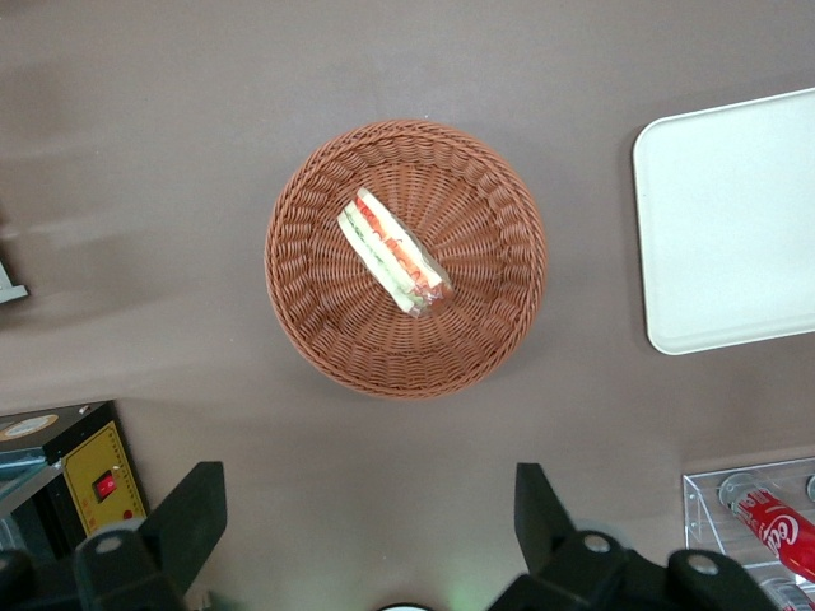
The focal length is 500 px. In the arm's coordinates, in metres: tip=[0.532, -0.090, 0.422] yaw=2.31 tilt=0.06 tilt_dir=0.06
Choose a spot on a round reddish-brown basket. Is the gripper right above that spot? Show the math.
Round reddish-brown basket: pixel (446, 183)
Going straight down, the gripper lands at: (407, 302)
Offset right in the picture ~ 0.037 m
Offset up in the picture ~ 0.108 m
Picture right, in the arm's axes = (cos(yaw), sin(yaw)) = (cos(2.31), sin(2.31)) = (-0.674, 0.739)
Picture up, in the arm's axes = (-sin(yaw), cos(yaw)) = (-0.739, -0.674)
Move = offset right * picture right + offset up * picture up = 0.037 * (-0.674, 0.739) + 0.108 * (-0.739, -0.674) = (-0.105, -0.045) m
New position = tip + move = (0.532, -0.090) + (-0.105, -0.045) = (0.427, -0.135) m
Distance to move = sqrt((-0.105)**2 + (-0.045)**2) = 0.114 m
Lined up (within 0.02 m)? 0.114 >= 0.02, so no
